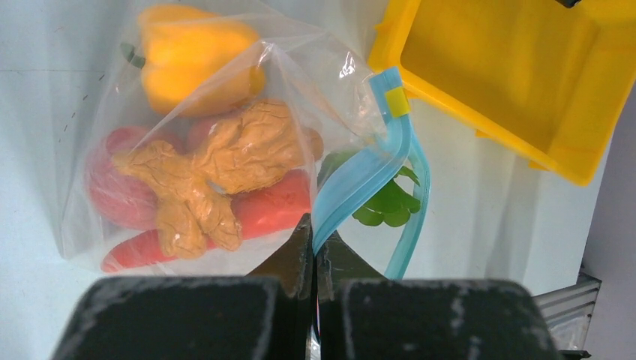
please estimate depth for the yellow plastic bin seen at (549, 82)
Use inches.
From the lens, the yellow plastic bin seen at (549, 82) is about 18 inches away.
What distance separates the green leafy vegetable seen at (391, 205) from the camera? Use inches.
The range from the camera to the green leafy vegetable seen at (391, 205) is 9 inches.
